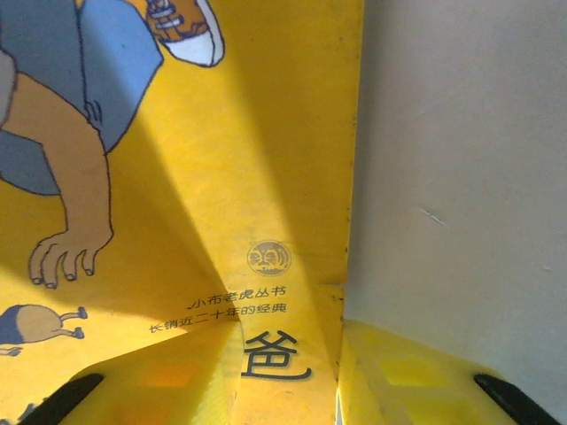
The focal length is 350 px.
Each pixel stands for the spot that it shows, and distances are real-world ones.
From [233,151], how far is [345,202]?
0.026m

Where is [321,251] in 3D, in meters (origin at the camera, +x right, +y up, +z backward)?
(0.009, -0.009, -0.079)

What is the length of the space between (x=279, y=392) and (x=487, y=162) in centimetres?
7.4

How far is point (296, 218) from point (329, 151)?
0.053ft

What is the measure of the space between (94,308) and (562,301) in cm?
10.3

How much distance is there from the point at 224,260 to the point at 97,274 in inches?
1.32

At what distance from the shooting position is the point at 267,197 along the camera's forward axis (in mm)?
75

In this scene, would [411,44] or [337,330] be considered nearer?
[411,44]

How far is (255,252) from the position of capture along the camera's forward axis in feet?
0.260

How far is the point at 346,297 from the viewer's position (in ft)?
0.292

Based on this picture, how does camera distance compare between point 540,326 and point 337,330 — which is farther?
point 337,330

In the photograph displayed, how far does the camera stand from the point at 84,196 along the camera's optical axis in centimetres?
7.8

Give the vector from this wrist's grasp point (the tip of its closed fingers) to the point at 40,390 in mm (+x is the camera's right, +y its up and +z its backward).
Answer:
(-68, -16, -2)

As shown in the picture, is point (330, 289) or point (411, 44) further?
point (330, 289)

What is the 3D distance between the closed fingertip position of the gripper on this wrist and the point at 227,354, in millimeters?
21

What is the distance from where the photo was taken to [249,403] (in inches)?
3.69

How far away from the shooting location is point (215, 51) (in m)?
0.066

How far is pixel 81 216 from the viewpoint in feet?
0.263

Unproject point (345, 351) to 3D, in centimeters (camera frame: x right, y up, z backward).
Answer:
(1.5, -3.3, -8.2)

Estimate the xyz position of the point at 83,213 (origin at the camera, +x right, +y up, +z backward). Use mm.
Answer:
(-46, 0, -80)

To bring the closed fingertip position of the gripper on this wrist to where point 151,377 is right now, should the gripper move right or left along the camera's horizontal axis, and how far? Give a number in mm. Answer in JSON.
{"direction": "left", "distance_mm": 25}

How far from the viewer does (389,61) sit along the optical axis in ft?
0.212

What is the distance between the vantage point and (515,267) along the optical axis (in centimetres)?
6.3
